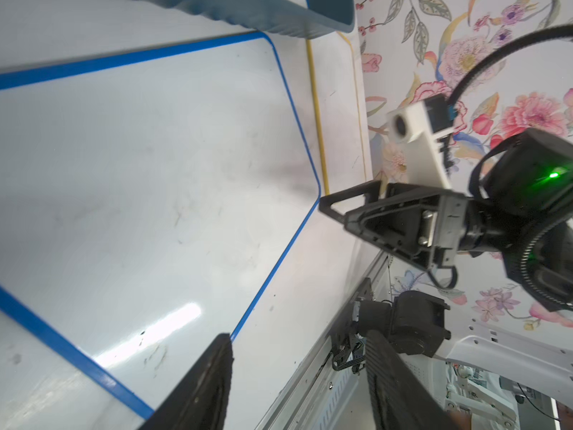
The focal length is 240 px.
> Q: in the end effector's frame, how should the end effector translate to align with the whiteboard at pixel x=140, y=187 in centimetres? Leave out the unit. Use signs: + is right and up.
-10.6, 2.9
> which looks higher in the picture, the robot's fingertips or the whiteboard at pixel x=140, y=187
the whiteboard at pixel x=140, y=187
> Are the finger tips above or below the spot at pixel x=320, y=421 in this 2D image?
above
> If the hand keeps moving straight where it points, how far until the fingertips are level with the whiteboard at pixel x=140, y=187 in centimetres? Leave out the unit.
8.5
